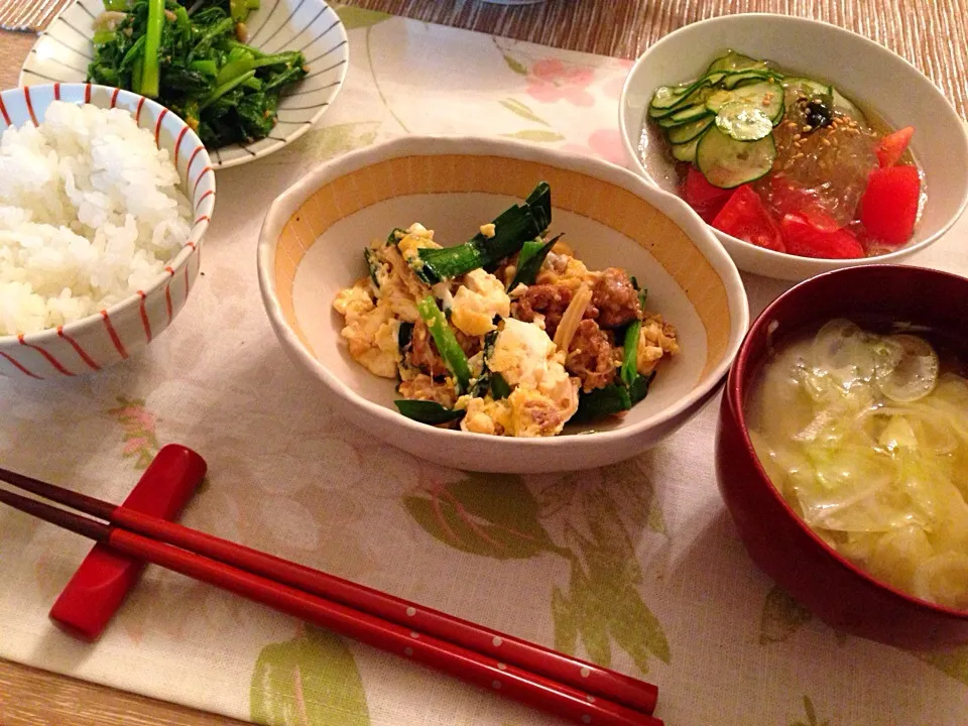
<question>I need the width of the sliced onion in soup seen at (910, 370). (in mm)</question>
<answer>21 millimeters</answer>
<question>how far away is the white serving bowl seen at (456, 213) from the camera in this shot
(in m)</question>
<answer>0.399 meters</answer>
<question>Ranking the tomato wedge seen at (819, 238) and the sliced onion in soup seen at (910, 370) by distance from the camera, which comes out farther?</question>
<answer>the tomato wedge</answer>
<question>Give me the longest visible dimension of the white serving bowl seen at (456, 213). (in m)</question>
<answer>0.170 meters</answer>
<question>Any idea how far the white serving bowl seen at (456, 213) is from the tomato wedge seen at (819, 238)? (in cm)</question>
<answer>14.1 centimeters</answer>
